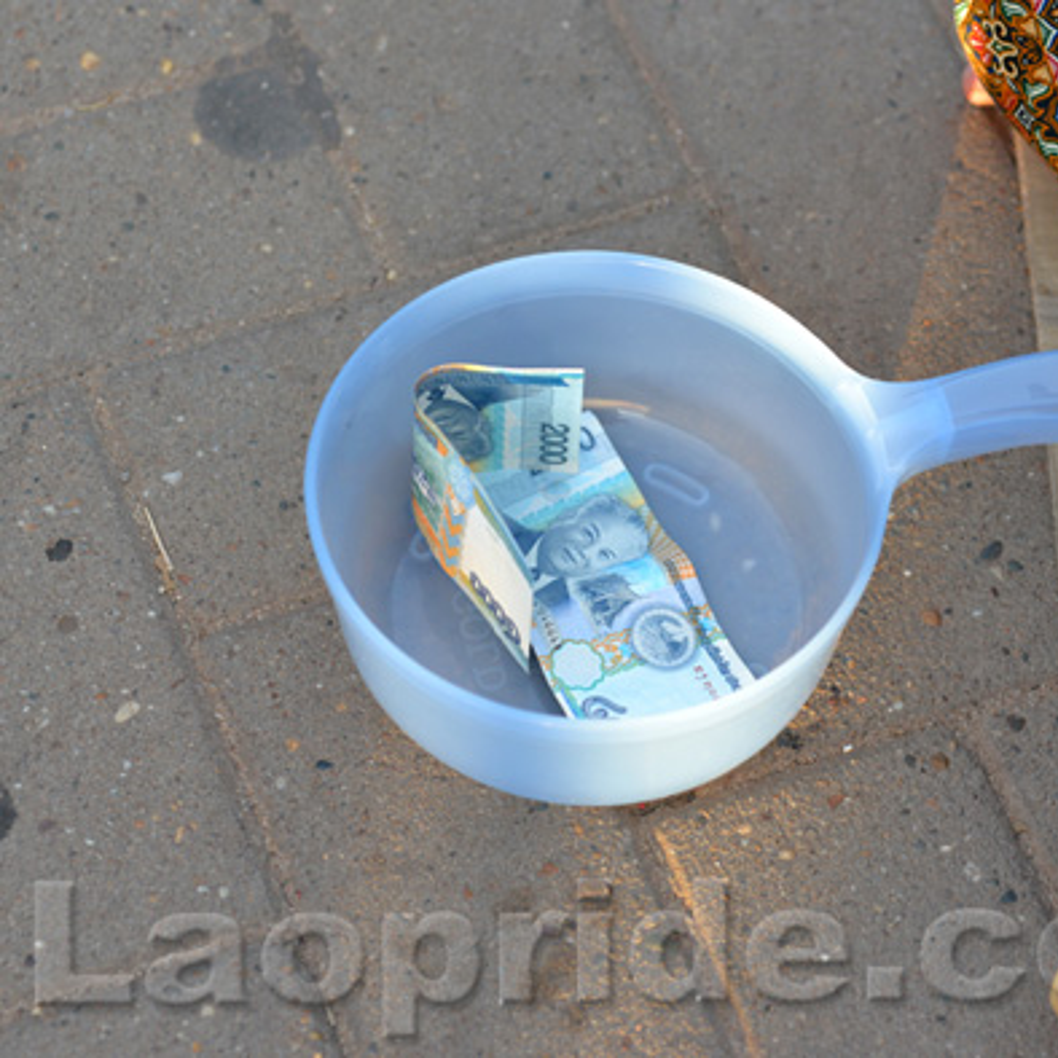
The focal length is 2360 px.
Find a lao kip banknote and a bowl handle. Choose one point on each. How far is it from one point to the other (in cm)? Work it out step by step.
Lao kip banknote: pixel (613, 592), depth ≈ 84.0 cm
Bowl handle: pixel (1037, 404), depth ≈ 77.3 cm
Offset across the image ≈ 15.4 cm
Depth offset = 84.0 - 77.3 = 6.7 cm
Total distance = √(offset across the image² + depth offset²) = √(15.4² + 6.7²) = 16.8 cm
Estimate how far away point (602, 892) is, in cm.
79.7
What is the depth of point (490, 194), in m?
0.934
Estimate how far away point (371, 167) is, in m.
0.936
